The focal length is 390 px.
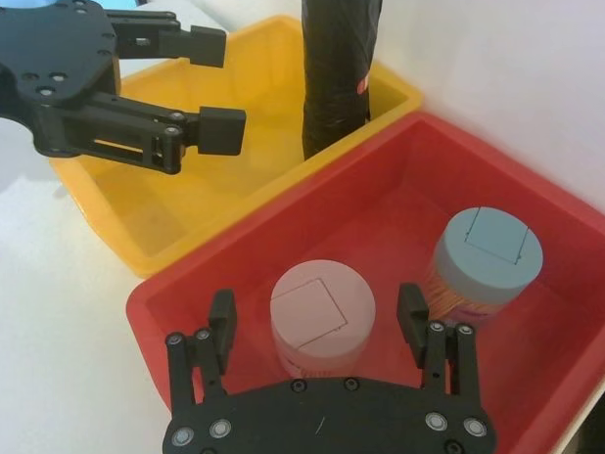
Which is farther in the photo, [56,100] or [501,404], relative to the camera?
[501,404]

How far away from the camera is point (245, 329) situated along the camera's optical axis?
0.846ft

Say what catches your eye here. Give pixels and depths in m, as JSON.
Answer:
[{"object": "pink-lidded jar", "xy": [321, 315], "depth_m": 0.178}, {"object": "blue-lidded jar", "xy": [488, 260], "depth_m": 0.193}, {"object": "red bin", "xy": [183, 286], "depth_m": 0.211}]

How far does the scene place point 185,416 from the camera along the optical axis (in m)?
0.107

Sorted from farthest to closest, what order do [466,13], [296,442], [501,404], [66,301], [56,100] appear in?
[66,301]
[466,13]
[501,404]
[56,100]
[296,442]

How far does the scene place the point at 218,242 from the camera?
8.62 inches

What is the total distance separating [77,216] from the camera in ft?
1.023

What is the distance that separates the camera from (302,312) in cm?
17.8

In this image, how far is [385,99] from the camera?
1.002 feet

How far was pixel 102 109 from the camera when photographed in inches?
5.44

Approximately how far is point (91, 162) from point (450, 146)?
29.3 centimetres

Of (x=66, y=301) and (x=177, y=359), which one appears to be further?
(x=66, y=301)

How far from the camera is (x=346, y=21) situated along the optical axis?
0.216m

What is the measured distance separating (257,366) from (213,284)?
0.062m

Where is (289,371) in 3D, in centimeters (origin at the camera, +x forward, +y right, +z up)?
(21.1, -0.7, -7.9)

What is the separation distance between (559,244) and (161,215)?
29.3 cm

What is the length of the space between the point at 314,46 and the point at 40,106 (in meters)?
0.159

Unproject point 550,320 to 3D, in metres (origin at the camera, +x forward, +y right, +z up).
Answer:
(0.253, 0.164, -0.062)
